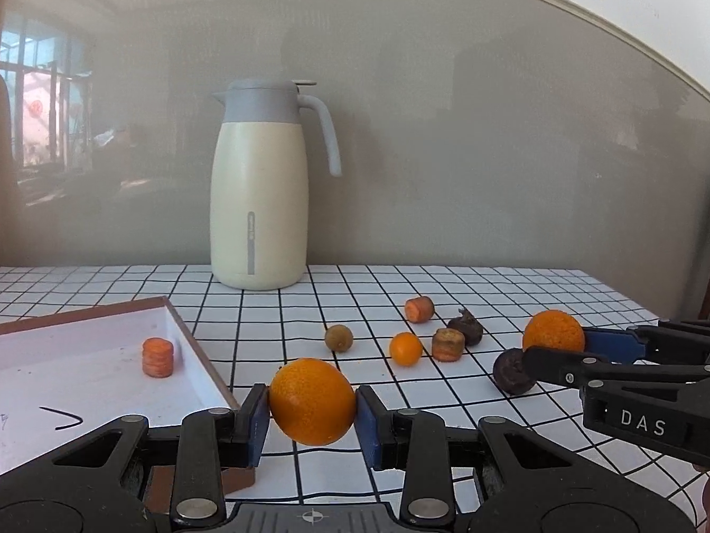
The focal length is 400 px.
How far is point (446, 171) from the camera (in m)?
0.62
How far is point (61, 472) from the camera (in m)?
0.06
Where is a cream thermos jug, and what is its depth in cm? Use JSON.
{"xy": [259, 181], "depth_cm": 46.3}
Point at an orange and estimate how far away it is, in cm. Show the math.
Pixel: (311, 397)
Opposite edges: (279, 369), (344, 434)
Span in pixels = √((344 − 279)² + (434 − 369)²) = 92 px
Physical span ≈ 3.4 cm
Depth = focal length × physical span ÷ span in pixels = 400 × 3.4 ÷ 92 = 14.8 cm
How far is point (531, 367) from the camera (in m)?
0.20
